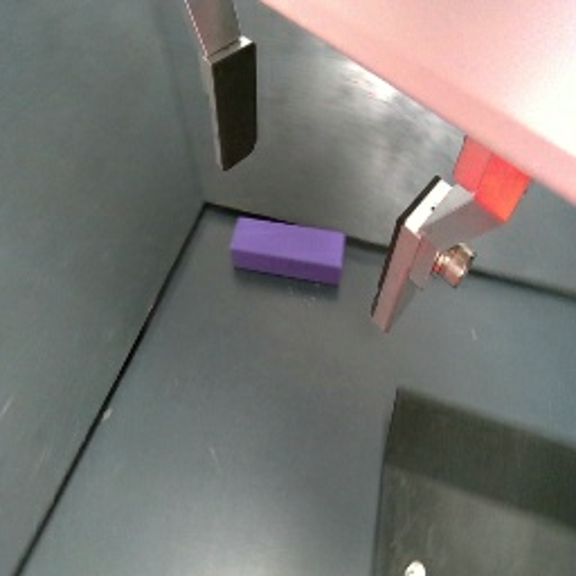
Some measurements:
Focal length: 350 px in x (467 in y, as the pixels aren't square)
Q1. depth from camera for the spot at (x=347, y=543)
Give it in centimetres. No need to be exact. Return JSON.
A1. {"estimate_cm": 22}

Q2. depth from camera for the spot at (x=95, y=417)
Give it in centimetres. No need to be exact. Return JSON.
A2. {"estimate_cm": 26}

Q3. depth from camera for the spot at (x=403, y=424)
Give it in centimetres. No need to be exact. Return JSON.
A3. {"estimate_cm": 23}

